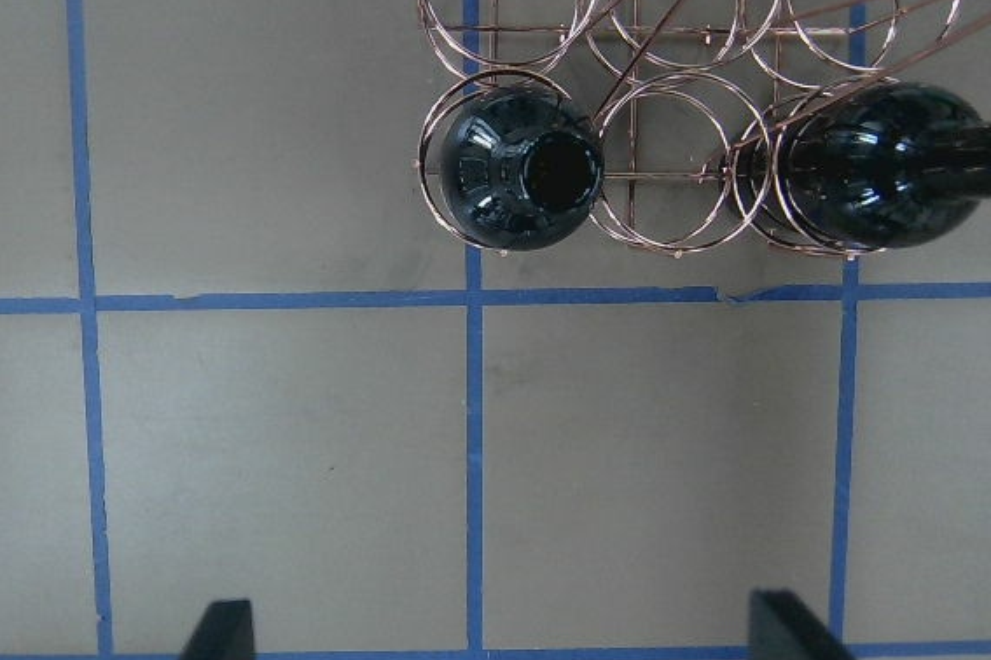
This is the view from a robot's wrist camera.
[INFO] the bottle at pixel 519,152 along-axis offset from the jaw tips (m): 0.104
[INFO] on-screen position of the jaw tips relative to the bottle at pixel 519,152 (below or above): below
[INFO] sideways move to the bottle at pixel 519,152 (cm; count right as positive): +1.4
